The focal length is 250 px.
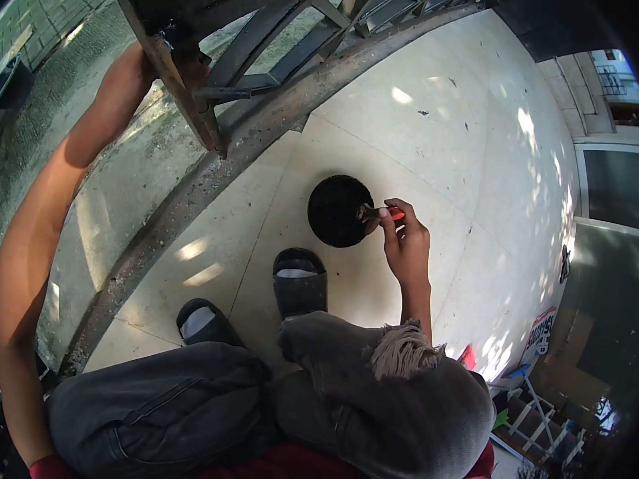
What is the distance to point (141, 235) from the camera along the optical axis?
463mm

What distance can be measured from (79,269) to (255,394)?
525 mm

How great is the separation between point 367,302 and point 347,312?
0.056 m

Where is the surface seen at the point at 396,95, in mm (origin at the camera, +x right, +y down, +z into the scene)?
(219, -392, 565)

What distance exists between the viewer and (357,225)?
50.3 centimetres

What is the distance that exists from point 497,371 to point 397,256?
135.4cm

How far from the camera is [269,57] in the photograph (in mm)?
489

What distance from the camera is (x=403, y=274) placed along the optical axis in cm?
35.8

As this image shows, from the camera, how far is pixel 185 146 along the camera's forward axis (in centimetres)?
44.8

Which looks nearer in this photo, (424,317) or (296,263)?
(424,317)

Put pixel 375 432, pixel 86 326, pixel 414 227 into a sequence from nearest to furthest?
pixel 375 432
pixel 414 227
pixel 86 326

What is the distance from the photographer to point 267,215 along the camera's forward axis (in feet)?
1.630

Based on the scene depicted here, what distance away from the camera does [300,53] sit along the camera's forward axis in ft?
1.162

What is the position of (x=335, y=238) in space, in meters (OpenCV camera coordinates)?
(0.032, -0.002, 0.493)

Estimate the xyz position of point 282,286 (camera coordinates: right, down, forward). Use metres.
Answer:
(-0.072, 0.094, 0.478)

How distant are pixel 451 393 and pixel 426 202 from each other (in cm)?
56.6

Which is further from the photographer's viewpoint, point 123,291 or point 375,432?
point 123,291

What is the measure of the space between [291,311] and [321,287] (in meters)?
0.077

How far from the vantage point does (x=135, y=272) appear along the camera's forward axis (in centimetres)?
47.1

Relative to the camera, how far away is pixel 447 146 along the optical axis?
0.639 meters

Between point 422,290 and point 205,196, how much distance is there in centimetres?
48.0

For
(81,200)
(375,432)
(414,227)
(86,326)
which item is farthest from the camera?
(86,326)
